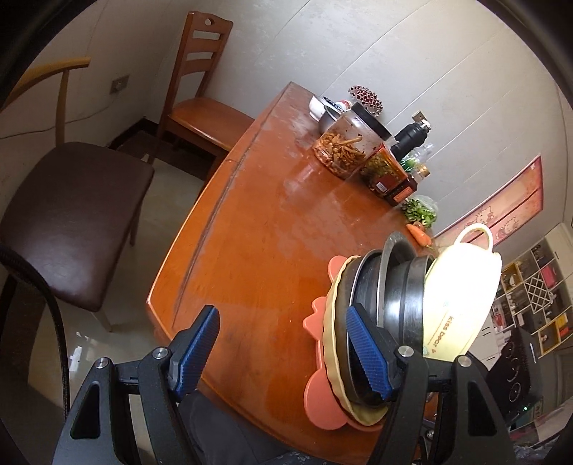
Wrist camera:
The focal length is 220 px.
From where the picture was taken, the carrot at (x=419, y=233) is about 53.4 centimetres away.
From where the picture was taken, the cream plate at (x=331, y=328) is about 11.9 centimetres away.
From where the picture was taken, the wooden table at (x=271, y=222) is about 21.8 centimetres away.
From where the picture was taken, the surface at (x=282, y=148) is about 32.5 centimetres away.
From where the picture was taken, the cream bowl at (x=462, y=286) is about 8.8 centimetres away.
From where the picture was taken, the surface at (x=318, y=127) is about 51.8 centimetres away.
